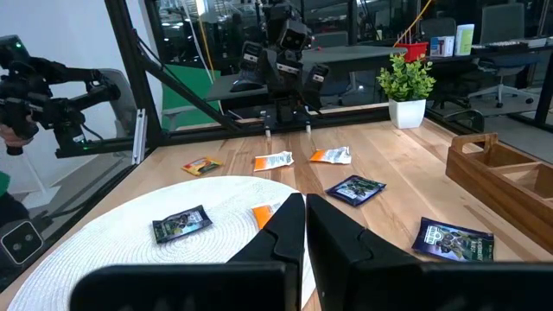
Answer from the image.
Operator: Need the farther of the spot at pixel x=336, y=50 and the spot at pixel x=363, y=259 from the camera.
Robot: The spot at pixel x=336, y=50.
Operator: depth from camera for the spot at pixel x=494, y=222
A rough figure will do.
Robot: Approx. 0.34 m.
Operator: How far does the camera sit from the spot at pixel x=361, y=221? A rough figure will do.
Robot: Approx. 0.37 m.
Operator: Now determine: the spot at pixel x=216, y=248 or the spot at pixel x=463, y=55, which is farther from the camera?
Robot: The spot at pixel x=463, y=55.
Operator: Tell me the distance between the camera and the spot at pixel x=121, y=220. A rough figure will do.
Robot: Approx. 0.43 m.
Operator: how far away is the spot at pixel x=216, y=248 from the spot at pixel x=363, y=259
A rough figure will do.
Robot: Approx. 0.32 m.
